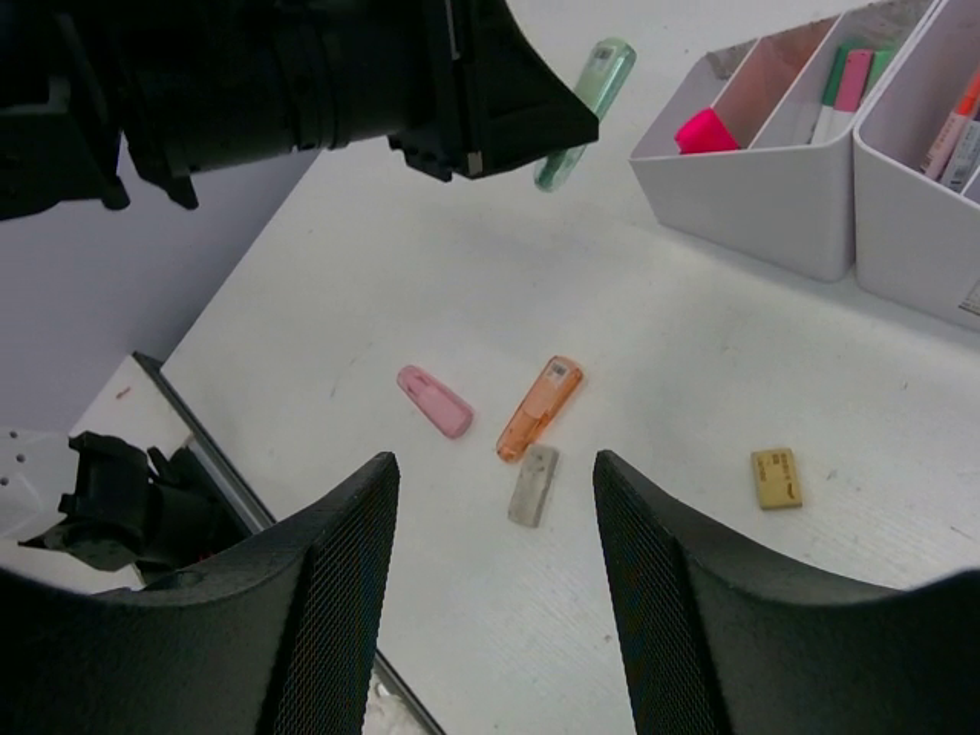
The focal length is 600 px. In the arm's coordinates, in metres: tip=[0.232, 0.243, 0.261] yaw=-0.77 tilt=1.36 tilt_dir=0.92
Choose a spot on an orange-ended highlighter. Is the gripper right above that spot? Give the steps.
Orange-ended highlighter: pixel (559, 378)
Where the gripper would land: (704, 575)
Gap right in the picture ≈ -0.079 m
Gap up in the picture ≈ 0.137 m
Picture right, in the arm's axes = (cos(yaw), sin(yaw)) = (cos(-0.77), sin(-0.77)) = (0.718, -0.696)
Picture up, in the arm's axes = (-sin(yaw), cos(yaw)) = (0.696, 0.718)
Move = gap right · picture right + gap up · picture up = -0.079 · (0.718, -0.696) + 0.137 · (0.696, 0.718) = (0.039, 0.153) m
New position = tip + move = (0.232, 0.243) + (0.039, 0.153) = (0.271, 0.396) m
Length of the move = √(0.039² + 0.153²) = 0.158 m
Lined up (within 0.02 m)? 0.158 ≥ 0.02, so no
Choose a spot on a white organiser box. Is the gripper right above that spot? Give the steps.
White organiser box: pixel (916, 228)
Where the gripper would land: (704, 575)
Gap right in the picture ≈ 0.137 m
Gap up in the picture ≈ 0.141 m
Picture right, in the arm's axes = (cos(yaw), sin(yaw)) = (cos(-0.77), sin(-0.77)) = (0.718, -0.696)
Picture up, in the arm's axes = (-sin(yaw), cos(yaw)) = (0.696, 0.718)
Move = gap right · picture right + gap up · picture up = 0.137 · (0.718, -0.696) + 0.141 · (0.696, 0.718) = (0.197, 0.006) m
New position = tip + move = (0.232, 0.243) + (0.197, 0.006) = (0.429, 0.249) m
Length of the move = √(0.197² + 0.006²) = 0.197 m
Lined up (within 0.02 m)? 0.197 ≥ 0.02, so no
